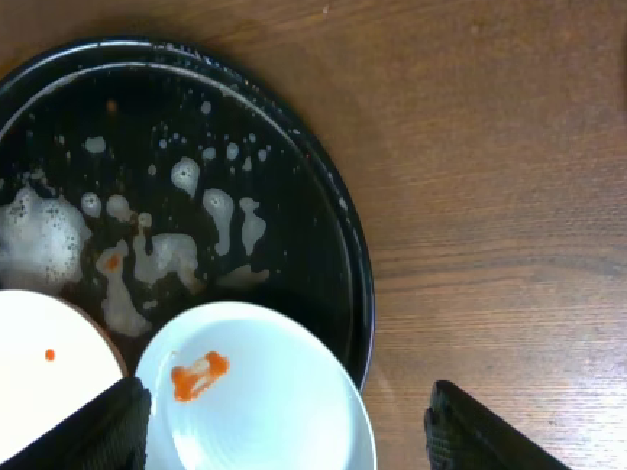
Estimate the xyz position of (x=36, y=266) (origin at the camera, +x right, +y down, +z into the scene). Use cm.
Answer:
(-22.5, 2.6, 36.7)

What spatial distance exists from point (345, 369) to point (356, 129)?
6.22 inches

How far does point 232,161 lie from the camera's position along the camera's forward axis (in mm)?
318

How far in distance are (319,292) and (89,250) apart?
0.603 ft

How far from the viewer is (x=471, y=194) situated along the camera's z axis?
0.29 m

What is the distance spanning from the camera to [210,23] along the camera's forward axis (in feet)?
1.02

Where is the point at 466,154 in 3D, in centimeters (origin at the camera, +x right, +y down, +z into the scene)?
(9.2, -4.9, 28.9)

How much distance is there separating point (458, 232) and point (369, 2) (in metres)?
0.15

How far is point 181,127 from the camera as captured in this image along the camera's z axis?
1.058 ft

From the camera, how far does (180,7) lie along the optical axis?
31.5cm

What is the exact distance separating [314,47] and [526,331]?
0.22 metres

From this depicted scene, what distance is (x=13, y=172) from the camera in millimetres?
359

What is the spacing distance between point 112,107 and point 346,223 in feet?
0.62

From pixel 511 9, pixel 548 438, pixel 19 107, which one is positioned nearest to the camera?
pixel 511 9

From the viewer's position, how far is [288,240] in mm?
318

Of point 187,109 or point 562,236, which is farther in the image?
point 187,109

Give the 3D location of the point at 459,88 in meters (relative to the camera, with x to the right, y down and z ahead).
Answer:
(0.087, -0.087, 0.285)

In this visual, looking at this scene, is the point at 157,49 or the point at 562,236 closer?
the point at 562,236

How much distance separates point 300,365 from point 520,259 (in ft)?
0.51

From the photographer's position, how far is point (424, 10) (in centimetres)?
28.3

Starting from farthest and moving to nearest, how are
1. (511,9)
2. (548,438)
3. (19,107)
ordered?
(19,107) → (548,438) → (511,9)

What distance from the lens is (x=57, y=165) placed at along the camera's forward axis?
13.75 inches

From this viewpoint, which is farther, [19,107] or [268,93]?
[19,107]
